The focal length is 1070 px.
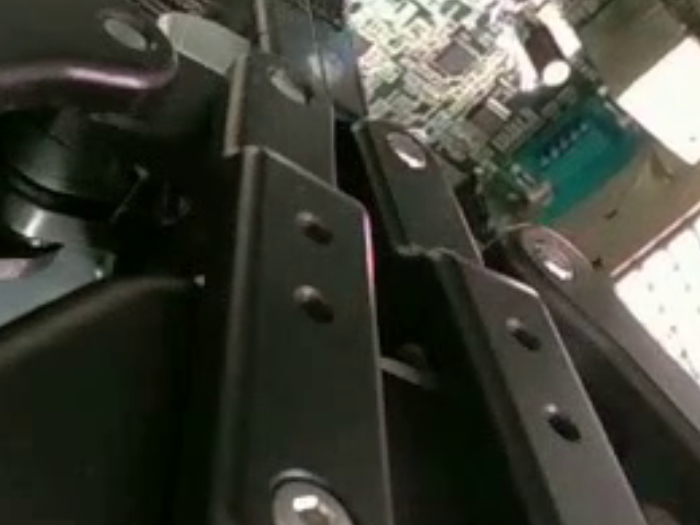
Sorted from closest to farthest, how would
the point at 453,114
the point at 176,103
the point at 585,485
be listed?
1. the point at 585,485
2. the point at 176,103
3. the point at 453,114

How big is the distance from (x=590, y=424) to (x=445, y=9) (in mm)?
140

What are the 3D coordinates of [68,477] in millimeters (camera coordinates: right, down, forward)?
(-19, 15, 71)

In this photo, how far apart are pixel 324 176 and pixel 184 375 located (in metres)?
0.038

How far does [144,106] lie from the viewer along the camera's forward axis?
0.378 feet

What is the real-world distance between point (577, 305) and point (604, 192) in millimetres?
115

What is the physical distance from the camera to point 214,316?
0.088 m

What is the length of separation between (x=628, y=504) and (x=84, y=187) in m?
0.063

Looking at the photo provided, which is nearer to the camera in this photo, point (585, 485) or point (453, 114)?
point (585, 485)

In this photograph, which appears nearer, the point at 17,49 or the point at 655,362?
the point at 17,49

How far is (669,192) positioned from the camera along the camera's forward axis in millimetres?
224

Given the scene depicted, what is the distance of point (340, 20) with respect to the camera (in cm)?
15.9

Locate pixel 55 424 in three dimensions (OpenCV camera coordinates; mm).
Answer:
(-21, 12, 75)

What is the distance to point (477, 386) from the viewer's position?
98 mm

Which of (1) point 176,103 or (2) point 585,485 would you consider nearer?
(2) point 585,485

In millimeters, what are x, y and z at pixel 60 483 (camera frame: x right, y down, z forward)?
(-20, 15, 71)

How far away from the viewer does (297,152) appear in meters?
0.118

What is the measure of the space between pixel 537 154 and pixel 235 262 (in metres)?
0.165

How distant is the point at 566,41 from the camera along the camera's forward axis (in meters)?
0.230

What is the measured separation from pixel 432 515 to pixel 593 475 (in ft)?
0.048

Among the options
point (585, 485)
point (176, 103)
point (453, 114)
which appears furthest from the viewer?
point (453, 114)

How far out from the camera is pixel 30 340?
3.16 inches

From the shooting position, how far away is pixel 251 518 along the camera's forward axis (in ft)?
0.224
